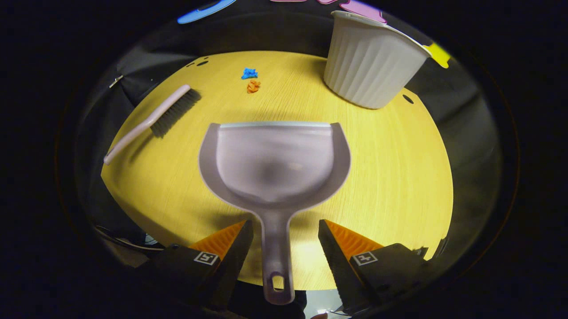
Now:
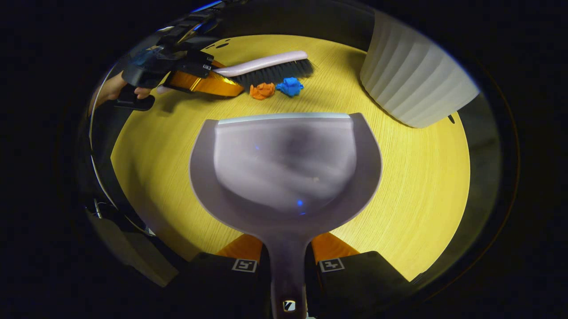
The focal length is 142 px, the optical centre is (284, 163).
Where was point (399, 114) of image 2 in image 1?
[358, 100]
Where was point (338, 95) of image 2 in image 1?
[308, 95]
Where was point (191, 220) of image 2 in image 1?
[188, 215]
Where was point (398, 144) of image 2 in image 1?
[365, 124]
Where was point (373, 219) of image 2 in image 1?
[362, 185]
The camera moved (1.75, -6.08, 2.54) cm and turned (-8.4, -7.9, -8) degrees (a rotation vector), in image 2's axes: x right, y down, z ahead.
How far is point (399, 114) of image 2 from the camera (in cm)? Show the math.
Same point in image 1: (358, 100)
Lens distortion: too large to triangulate
Depth ~ 16.8 cm
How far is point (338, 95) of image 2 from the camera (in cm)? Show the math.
Same point in image 1: (308, 95)
Lens distortion: too large to triangulate
Depth ~ 21.3 cm
